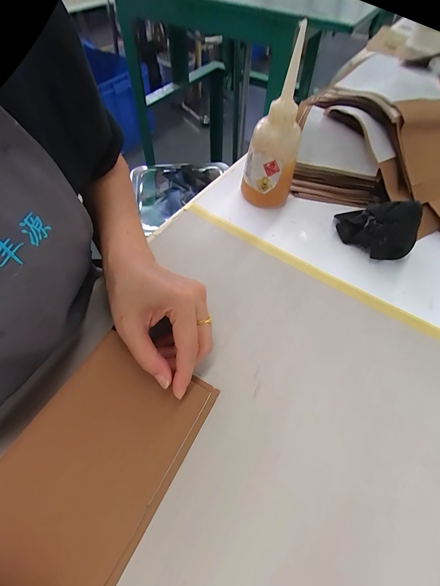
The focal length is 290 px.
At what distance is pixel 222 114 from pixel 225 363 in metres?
1.208

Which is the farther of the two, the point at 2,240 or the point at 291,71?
the point at 291,71

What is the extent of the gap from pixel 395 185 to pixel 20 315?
0.430m

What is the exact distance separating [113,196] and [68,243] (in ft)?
0.413

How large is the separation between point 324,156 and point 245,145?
0.604 meters

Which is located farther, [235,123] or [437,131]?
[235,123]

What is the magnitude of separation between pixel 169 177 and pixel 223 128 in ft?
1.592

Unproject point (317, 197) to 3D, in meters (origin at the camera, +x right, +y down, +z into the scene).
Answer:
(0.138, -0.136, 0.417)

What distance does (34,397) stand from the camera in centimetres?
25.5

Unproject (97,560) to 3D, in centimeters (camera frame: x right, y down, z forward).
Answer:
(-8.2, 18.0, 19.7)

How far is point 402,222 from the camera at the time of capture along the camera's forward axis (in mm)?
304

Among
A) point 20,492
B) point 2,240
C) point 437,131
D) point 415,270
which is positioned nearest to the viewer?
point 2,240

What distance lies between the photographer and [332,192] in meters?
0.415

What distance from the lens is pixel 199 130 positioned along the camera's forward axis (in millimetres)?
2253

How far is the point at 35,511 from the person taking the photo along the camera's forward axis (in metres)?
0.204

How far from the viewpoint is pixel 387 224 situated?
30.9 cm

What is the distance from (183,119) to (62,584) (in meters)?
2.650

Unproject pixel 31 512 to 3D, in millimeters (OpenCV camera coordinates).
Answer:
(-131, 152, 203)

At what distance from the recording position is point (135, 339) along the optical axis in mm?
235

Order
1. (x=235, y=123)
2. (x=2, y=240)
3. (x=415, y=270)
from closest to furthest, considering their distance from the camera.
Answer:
(x=2, y=240) < (x=415, y=270) < (x=235, y=123)

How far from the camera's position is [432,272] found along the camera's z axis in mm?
336

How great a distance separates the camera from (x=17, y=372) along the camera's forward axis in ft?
0.674

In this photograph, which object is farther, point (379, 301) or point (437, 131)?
point (437, 131)
